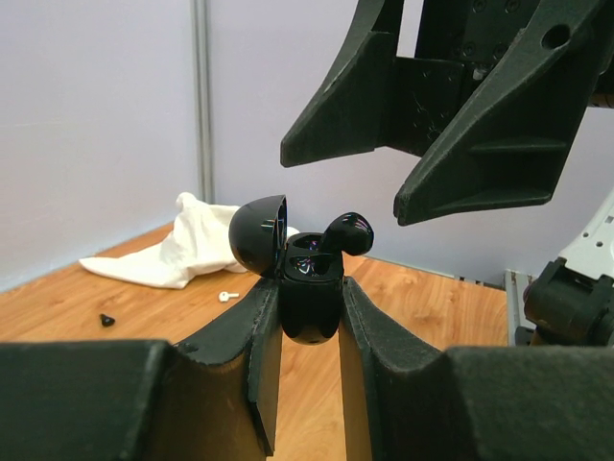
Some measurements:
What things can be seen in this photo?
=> A glossy black case held in dark gripper fingers, a white cloth, a tiny white item and a small black item on a wooden table, and other dark gripper parts.
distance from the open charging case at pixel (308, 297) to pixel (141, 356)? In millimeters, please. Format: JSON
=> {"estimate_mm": 80}
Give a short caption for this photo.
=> Gripper holding a glossy black case above a wooden table
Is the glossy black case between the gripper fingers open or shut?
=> The glossy black case is open.
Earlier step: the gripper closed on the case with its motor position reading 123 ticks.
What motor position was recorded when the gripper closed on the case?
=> The recorded motor position was 123 ticks.
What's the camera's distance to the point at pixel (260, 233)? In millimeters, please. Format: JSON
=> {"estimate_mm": 114}
